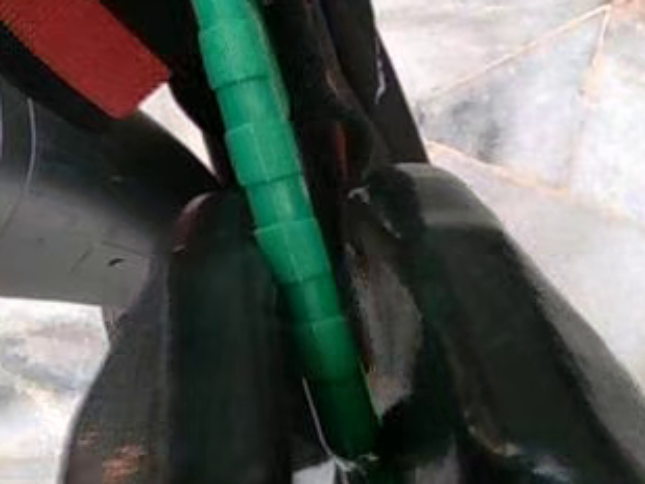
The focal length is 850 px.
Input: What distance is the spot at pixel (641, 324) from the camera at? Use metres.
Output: around 0.767 m
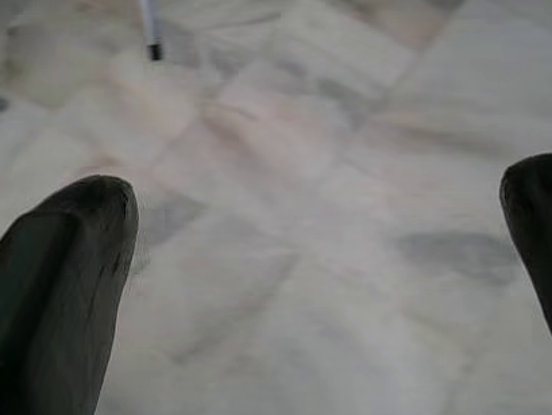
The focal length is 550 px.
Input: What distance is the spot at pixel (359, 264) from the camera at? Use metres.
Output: around 0.838 m
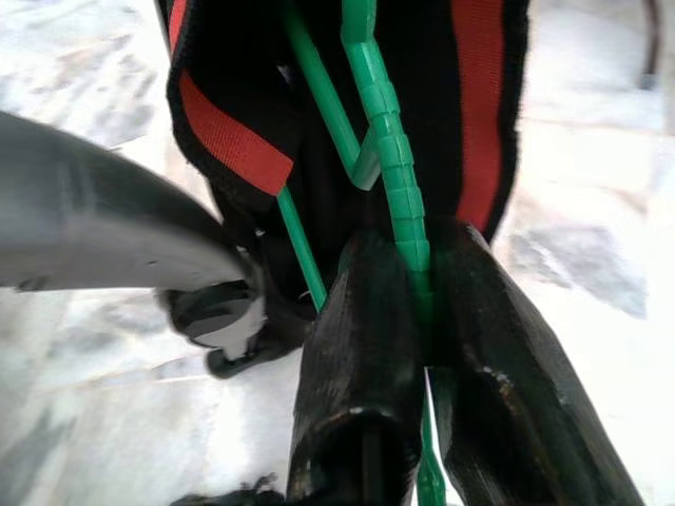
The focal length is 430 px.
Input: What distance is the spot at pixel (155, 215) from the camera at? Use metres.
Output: around 0.289 m
